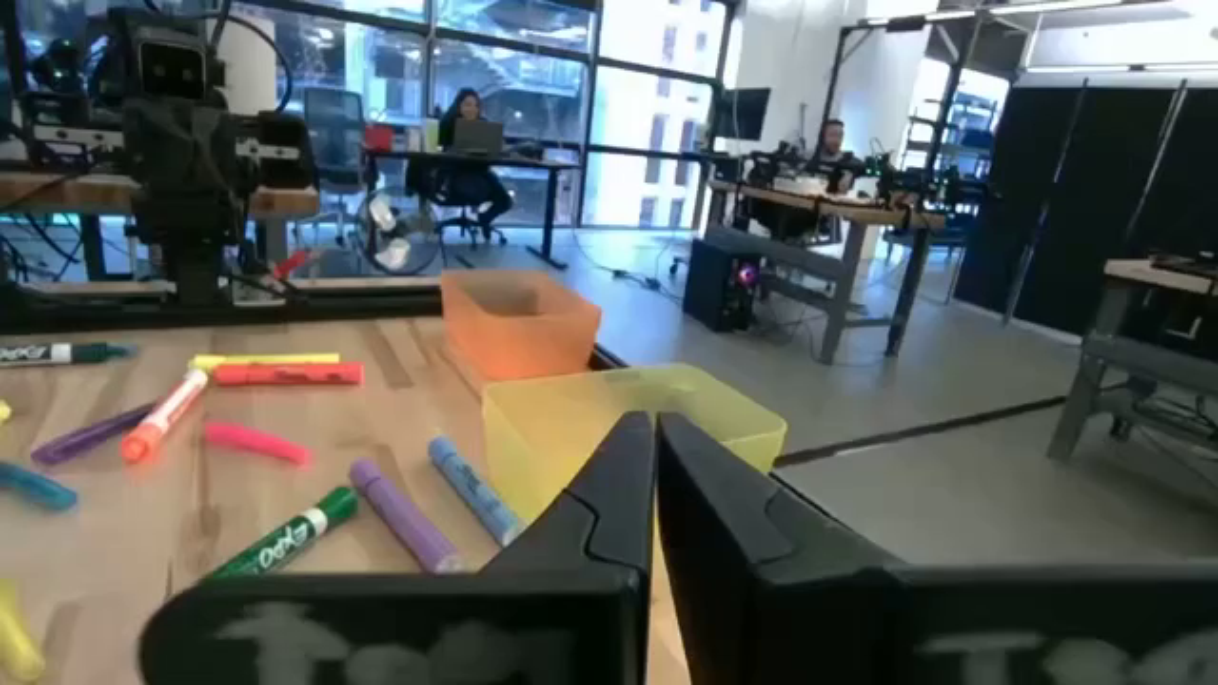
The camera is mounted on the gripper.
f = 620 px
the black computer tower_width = 0.386 metres
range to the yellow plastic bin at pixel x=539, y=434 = 0.464 metres
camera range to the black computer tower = 3.563 metres
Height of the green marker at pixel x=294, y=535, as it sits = 0.019 metres
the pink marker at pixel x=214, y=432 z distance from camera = 0.442 metres
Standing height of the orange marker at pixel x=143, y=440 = 0.015 metres
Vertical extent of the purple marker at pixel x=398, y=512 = 0.019 metres
